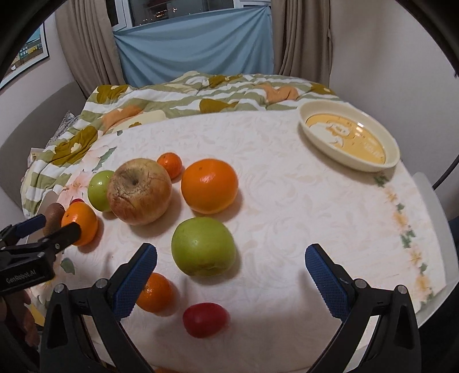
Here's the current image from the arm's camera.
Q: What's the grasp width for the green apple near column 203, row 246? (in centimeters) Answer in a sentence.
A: The green apple near column 203, row 246 is roughly 4.9 cm across.
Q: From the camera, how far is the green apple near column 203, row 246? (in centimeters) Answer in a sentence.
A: Seen from the camera, the green apple near column 203, row 246 lies at a depth of 11.9 cm.
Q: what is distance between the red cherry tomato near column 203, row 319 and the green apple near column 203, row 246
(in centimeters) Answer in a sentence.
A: Going straight from the red cherry tomato near column 203, row 319 to the green apple near column 203, row 246 covers 5.7 cm.
